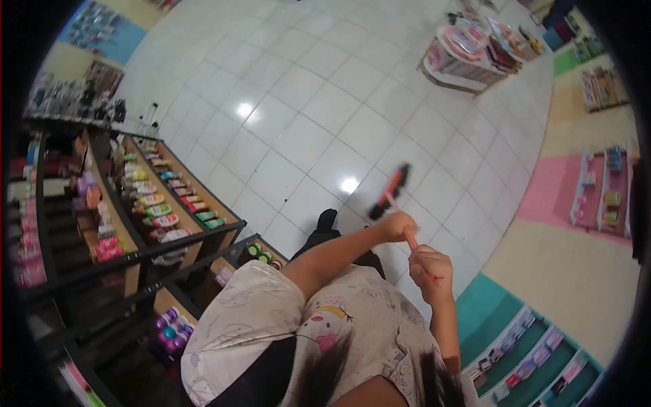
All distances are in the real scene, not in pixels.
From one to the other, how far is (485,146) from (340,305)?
152.0 centimetres

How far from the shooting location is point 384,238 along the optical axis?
47.5 centimetres

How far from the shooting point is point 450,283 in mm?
270

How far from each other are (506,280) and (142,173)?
290.5 centimetres

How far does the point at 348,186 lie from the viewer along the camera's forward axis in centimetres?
124.4

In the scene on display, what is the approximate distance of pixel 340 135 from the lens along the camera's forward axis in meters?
1.232

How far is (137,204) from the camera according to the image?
78.1cm

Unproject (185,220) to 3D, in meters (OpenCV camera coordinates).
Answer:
(-0.801, 0.054, 0.983)

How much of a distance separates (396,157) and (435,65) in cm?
70.3

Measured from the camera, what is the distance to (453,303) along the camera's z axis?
0.280m

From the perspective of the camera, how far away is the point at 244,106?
126.3 centimetres

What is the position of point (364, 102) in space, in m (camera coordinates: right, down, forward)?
(0.238, -0.694, 1.192)

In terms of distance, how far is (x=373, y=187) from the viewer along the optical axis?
1.230 m

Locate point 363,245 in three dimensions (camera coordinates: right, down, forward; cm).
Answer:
(8.0, 7.5, 45.0)

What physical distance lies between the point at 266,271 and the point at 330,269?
6.71 inches

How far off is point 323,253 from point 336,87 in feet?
3.909

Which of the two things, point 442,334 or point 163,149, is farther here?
point 163,149

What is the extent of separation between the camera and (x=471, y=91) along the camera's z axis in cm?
103.7

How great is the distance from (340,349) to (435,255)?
0.200 meters

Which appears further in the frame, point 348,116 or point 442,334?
point 348,116
